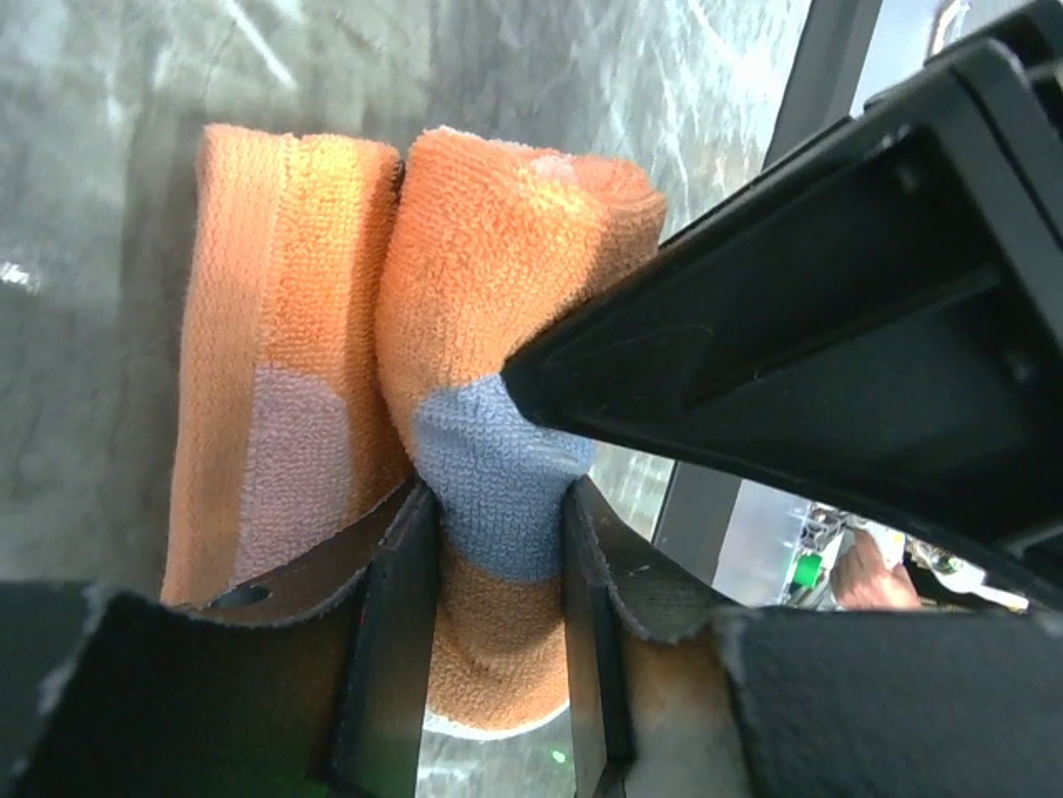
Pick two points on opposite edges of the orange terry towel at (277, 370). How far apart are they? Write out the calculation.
Actual span ~ 3.3 cm
Edge pixels: (181, 363), (373, 377)
Apparent span = sqrt((373 - 181)**2 + (377 - 363)**2) = 193 px
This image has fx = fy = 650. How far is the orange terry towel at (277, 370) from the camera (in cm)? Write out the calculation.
Depth = focal length * actual span / apparent span = 650 * 3.3 / 193 = 11.1 cm
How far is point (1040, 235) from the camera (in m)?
0.075
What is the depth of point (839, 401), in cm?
10.2
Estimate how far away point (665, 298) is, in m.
0.104
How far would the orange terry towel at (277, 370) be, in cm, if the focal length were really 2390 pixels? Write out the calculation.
Depth = focal length * actual span / apparent span = 2390 * 3.3 / 193 = 40.9 cm
